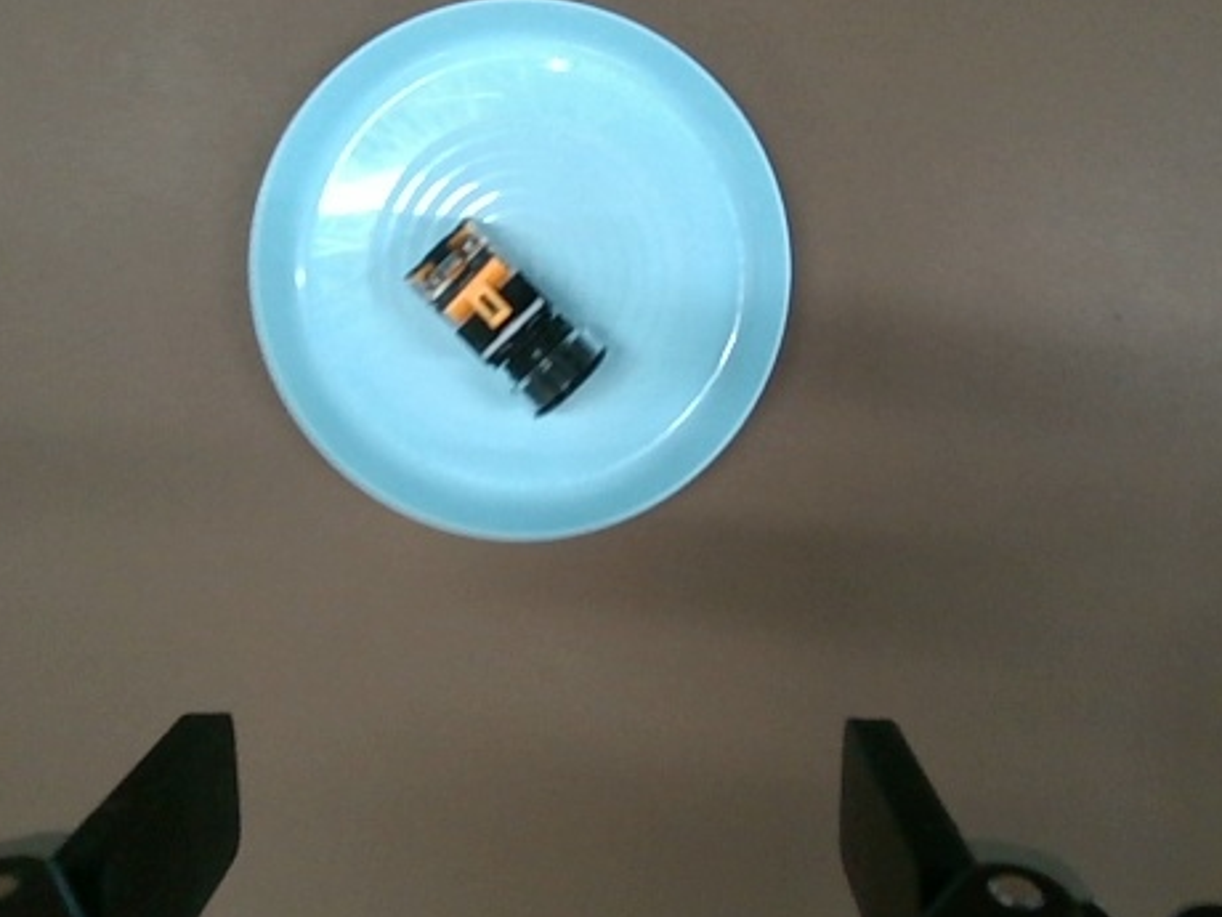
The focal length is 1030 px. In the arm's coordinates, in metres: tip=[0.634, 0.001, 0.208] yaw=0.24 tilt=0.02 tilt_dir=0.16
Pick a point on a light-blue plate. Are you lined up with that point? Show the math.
Light-blue plate: at (545, 120)
Where the gripper would land: (561, 507)
Error right in the picture ≈ -0.002 m
Error up in the picture ≈ 0.138 m
Picture right, in the arm's axes = (cos(yaw), sin(yaw)) = (cos(0.24), sin(0.24)) = (0.971, 0.238)
Picture up, in the arm's axes = (-sin(yaw), cos(yaw)) = (-0.238, 0.971)
Move = error right · picture right + error up · picture up = -0.002 · (0.971, 0.238) + 0.138 · (-0.238, 0.971) = (-0.035, 0.134) m
Goal = tip + move = (0.634, 0.001) + (-0.035, 0.134) = (0.599, 0.135) m
Distance to move = √((-0.035)² + 0.134²) = 0.138 m
Lined up (within 0.02 m)? 0.138 ≥ 0.02, so no
